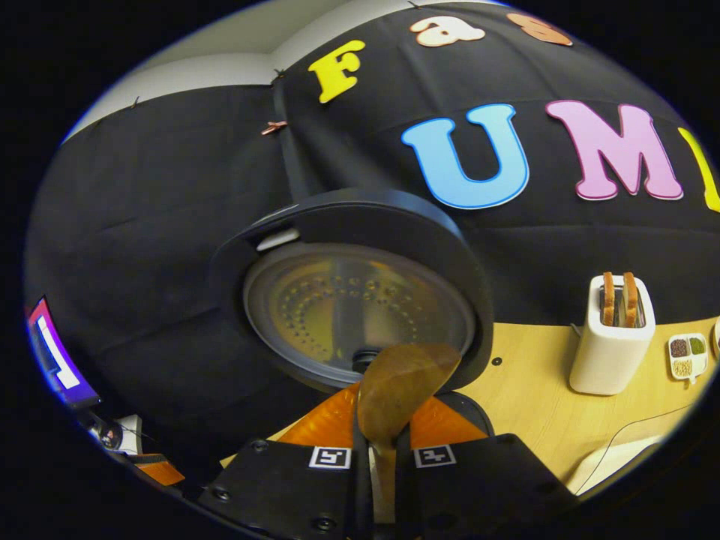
From the camera, how far is the wooden spoon at 398,390?
roughly 3.4 in
From the camera, how far is point 517,373?
roughly 14.0 in
From the camera, how far is point 413,384?
roughly 3.4 in
From the camera, how far is point 485,222?
roughly 22.0 in
From the camera, how far is point 514,234?
roughly 20.5 in
From the camera, how far is point 450,107?
roughly 18.3 in
